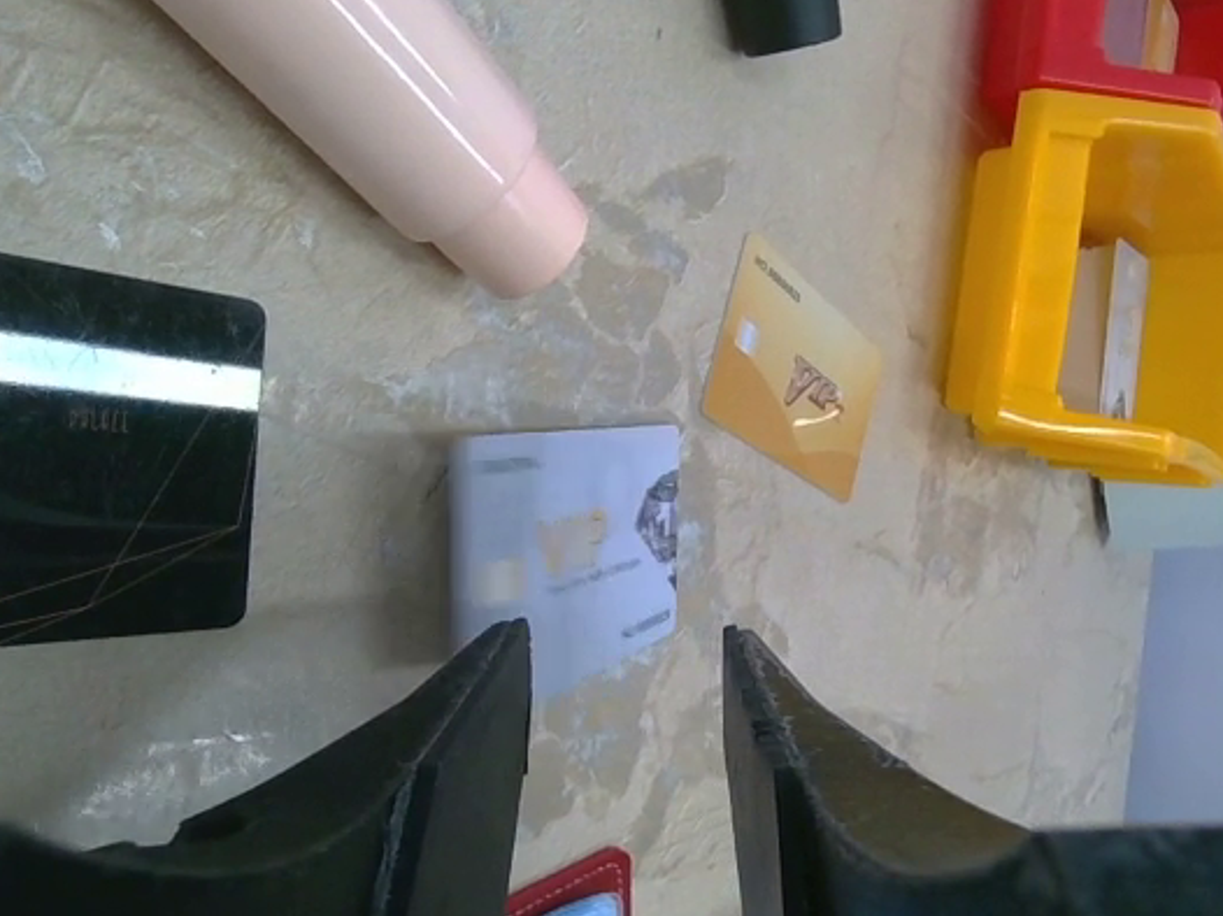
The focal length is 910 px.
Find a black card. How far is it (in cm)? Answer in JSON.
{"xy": [87, 401], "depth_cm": 13.0}
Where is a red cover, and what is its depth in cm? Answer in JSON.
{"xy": [603, 872], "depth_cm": 21.8}
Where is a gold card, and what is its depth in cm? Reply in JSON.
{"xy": [794, 373], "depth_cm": 26.9}
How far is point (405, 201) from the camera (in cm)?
14.6
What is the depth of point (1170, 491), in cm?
48.8
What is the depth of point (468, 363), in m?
0.180
